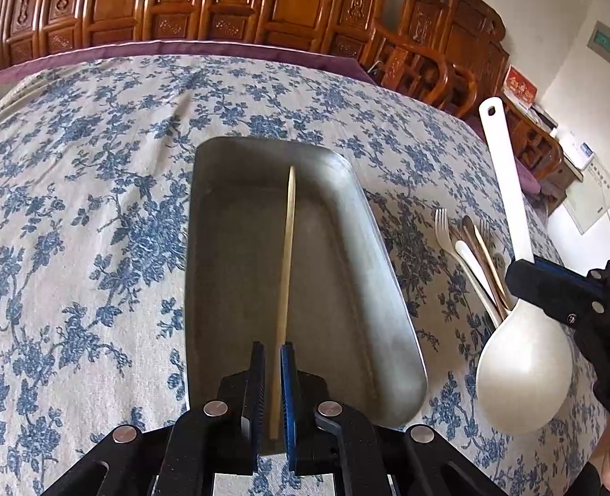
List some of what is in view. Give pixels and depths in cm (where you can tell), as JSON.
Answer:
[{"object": "large white rice spoon", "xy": [520, 374], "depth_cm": 11.4}, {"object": "blue-flowered cloth", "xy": [50, 239], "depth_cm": 17.0}, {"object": "grey metal tray", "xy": [376, 258], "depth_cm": 19.2}, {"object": "pale wooden chopstick", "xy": [286, 263]}]

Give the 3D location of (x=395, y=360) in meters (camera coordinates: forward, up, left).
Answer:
(0.167, -0.067, -0.057)

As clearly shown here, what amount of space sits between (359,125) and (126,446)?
1.462 feet

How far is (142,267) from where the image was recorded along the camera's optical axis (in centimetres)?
18.4

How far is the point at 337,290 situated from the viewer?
22.2cm

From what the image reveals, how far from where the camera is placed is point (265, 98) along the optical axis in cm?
38.3

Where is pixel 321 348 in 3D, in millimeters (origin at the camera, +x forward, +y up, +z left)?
(190, -67, -12)

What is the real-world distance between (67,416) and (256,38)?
123.8 cm

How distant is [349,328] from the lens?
205 mm

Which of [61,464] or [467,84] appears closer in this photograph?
[61,464]

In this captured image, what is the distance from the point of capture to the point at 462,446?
0.559ft

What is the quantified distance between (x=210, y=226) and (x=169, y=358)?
4.16 inches

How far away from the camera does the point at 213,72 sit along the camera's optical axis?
1.339ft

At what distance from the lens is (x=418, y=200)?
0.334 meters

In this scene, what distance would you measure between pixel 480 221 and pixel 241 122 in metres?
0.340

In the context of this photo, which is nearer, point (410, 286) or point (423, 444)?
point (423, 444)

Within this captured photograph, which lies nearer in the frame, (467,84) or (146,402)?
(146,402)

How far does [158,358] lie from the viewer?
0.500ft
